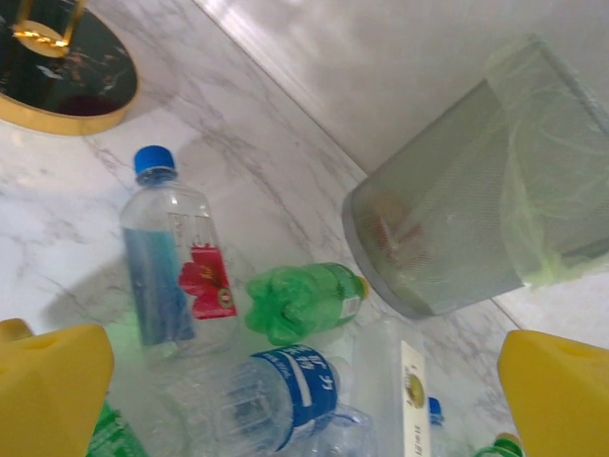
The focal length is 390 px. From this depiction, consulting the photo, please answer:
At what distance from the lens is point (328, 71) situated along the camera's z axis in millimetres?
566

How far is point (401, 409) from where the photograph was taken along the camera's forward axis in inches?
12.51

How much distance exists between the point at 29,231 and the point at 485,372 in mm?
603

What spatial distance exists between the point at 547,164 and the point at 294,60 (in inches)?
15.08

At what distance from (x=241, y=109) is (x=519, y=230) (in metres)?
0.340

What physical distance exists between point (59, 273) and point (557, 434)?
0.870 ft

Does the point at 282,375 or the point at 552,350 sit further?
the point at 282,375

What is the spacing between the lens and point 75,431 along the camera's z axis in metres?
0.082

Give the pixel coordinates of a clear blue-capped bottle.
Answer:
(168, 258)

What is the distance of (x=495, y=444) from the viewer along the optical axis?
0.445m

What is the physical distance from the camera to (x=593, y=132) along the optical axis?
0.970 ft

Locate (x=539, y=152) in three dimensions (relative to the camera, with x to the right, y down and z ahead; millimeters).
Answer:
(195, -63, 320)

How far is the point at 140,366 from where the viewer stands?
0.817 feet

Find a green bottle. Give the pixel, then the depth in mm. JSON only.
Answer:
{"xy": [302, 303], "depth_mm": 295}

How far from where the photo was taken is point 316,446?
30.7 centimetres

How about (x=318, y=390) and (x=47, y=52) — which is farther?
(x=47, y=52)

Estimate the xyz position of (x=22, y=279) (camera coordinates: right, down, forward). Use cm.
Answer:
(-16.8, 3.0, 22.7)

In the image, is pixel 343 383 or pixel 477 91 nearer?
pixel 343 383

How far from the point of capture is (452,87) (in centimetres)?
54.1
